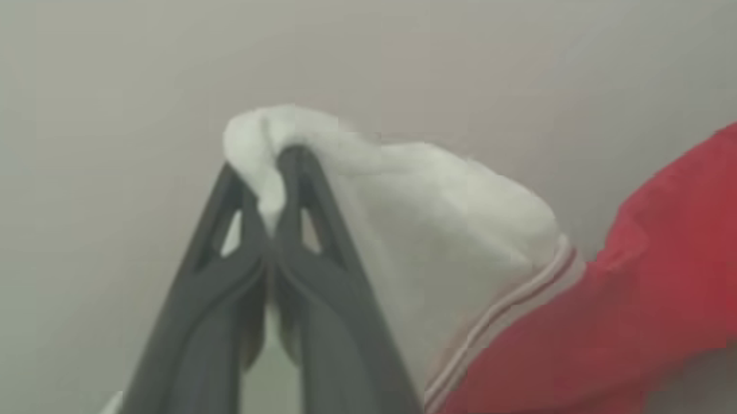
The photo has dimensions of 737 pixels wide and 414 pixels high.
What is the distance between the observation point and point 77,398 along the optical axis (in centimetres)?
43.3

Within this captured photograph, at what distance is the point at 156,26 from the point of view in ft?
1.17

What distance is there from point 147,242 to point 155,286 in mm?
32

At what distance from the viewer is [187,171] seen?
39.8 centimetres

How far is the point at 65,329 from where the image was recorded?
0.41 metres

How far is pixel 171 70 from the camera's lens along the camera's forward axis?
36.9 cm

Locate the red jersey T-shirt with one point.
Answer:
[714, 251]

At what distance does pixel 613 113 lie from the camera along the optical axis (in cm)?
51.3

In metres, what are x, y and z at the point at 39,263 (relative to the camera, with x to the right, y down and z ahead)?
(-0.198, 0.035, 0.386)

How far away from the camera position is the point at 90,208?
384 millimetres

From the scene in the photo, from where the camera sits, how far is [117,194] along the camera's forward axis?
0.39 m

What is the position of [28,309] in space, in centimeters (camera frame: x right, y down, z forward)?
(-20.8, 6.4, 39.5)

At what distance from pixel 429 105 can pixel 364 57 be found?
6.0 cm
